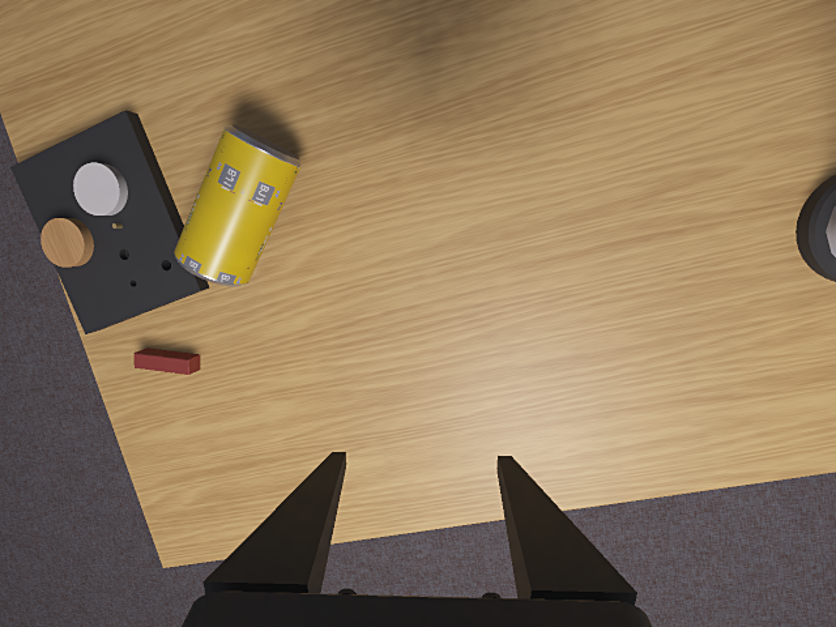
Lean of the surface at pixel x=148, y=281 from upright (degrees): 90
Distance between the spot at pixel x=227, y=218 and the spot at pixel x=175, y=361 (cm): 16.7
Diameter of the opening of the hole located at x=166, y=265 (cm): 1.0
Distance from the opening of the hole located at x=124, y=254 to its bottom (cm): 0.8
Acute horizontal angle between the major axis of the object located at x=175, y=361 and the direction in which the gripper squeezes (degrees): 3
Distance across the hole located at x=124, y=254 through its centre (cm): 1.0
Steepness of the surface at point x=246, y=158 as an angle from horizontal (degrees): 11
